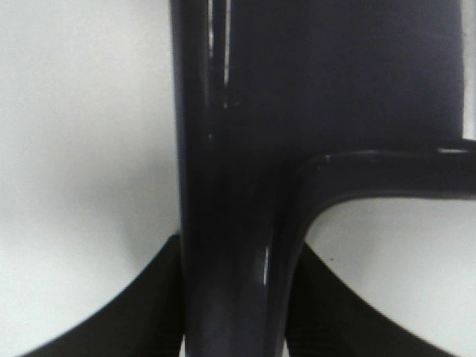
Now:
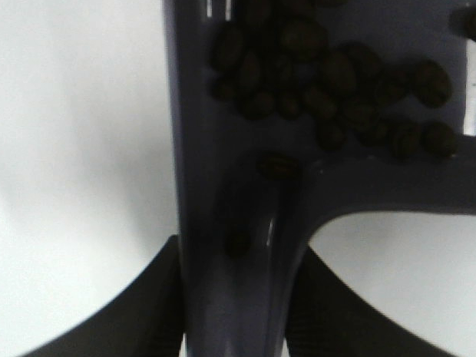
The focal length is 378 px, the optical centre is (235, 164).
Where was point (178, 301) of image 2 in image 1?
on the gripper
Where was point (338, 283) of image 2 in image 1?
on the gripper
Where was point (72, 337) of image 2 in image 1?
on the gripper
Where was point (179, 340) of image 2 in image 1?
on the gripper
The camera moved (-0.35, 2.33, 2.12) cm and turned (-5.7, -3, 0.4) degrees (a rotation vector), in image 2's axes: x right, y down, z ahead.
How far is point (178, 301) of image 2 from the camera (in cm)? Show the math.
In image 1: it moves with the camera, so can't triangulate
Depth by eye ≈ 9.8 cm
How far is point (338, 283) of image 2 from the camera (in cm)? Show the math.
In image 1: it moves with the camera, so can't triangulate
Depth by eye ≈ 9.0 cm
